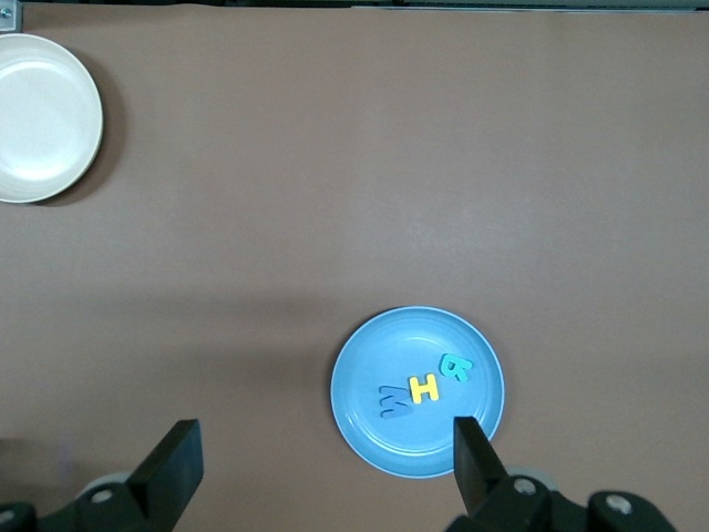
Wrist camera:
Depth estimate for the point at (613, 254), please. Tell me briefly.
The point at (613, 254) has a depth from the camera of 50.5 centimetres.

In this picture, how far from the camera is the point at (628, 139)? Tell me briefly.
Along the camera's viewing axis, the point at (628, 139) is 50.4 centimetres out.

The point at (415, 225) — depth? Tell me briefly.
The z-distance from the camera to the point at (415, 225) is 51.2 centimetres.

